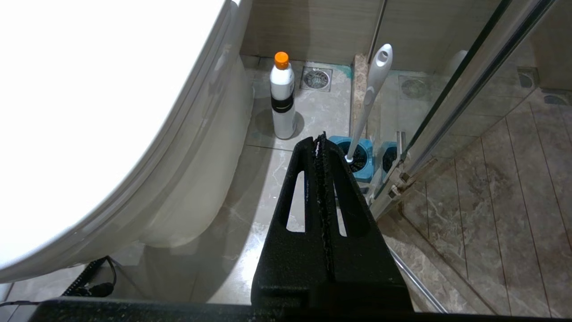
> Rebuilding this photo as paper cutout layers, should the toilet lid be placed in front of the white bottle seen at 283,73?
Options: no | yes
yes
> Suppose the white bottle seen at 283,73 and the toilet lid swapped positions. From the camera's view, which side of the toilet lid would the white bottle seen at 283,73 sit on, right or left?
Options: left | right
left
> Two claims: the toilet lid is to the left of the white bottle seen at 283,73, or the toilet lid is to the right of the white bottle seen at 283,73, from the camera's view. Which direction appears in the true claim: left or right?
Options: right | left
left
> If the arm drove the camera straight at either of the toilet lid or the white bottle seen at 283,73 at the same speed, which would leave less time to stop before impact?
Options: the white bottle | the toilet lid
the toilet lid
